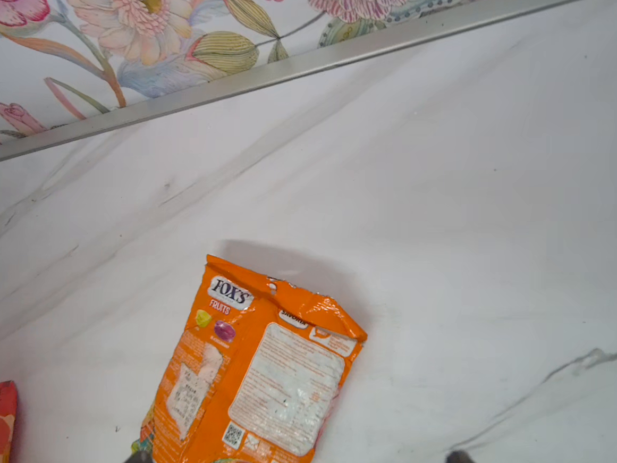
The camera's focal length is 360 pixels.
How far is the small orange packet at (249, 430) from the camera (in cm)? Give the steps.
Real size ≈ 11.7 cm
Endpoints: (156, 394), (313, 455)
Size in the image = √((313 − 156)² + (455 − 394)²) = 168 px
Distance from the camera = focal length × real size / size in the image = 360 × 11.7 / 168 = 25.1 cm
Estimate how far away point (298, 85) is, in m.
0.309
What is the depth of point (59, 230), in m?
0.380
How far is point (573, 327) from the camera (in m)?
0.196
